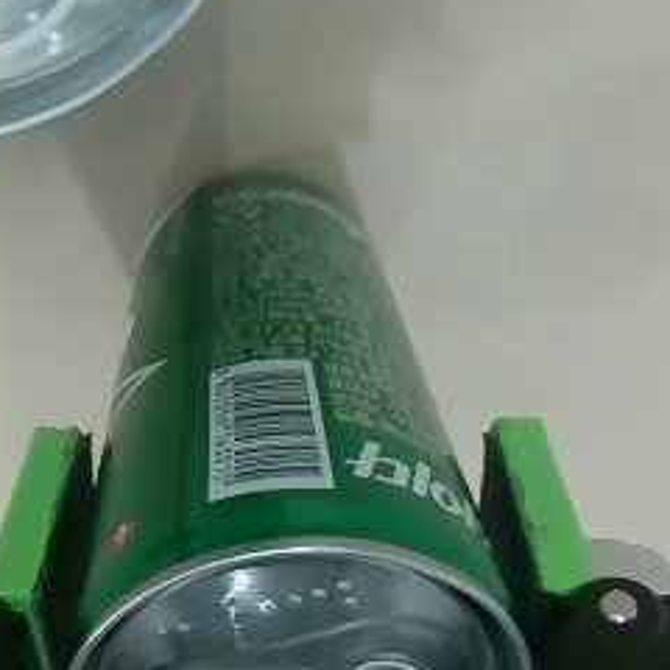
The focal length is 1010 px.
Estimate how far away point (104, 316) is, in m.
0.23
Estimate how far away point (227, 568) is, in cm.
9.4
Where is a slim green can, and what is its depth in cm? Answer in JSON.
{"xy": [280, 439], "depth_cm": 11.1}
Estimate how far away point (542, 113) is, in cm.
21.3
